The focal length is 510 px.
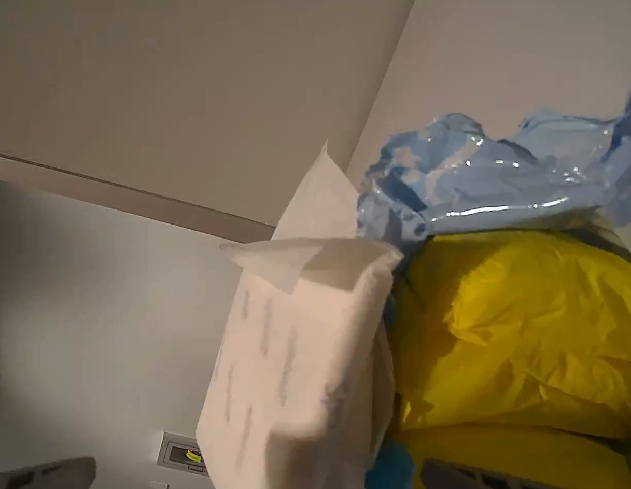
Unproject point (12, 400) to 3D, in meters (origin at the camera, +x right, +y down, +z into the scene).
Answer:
(-1.861, 0.923, 2.762)

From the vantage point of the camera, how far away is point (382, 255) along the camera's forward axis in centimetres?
12.5

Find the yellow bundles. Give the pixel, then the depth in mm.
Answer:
[532, 345], 133 mm

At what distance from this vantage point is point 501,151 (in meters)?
0.145

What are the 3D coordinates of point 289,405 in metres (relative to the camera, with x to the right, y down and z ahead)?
(-0.006, 0.041, 0.128)

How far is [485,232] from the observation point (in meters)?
0.144

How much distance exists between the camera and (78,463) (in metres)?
0.094

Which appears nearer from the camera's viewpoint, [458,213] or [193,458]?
[458,213]

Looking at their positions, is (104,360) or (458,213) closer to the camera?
(458,213)

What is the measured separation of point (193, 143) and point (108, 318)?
2198 mm

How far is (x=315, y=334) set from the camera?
12.8 cm

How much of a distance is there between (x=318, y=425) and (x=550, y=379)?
65 mm

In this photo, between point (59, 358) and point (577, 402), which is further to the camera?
point (59, 358)

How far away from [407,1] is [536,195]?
0.545 meters

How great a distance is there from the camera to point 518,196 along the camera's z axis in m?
0.139

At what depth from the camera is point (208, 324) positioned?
2671mm

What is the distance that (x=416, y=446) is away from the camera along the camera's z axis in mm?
128

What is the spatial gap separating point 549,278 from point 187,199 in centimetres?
60.9
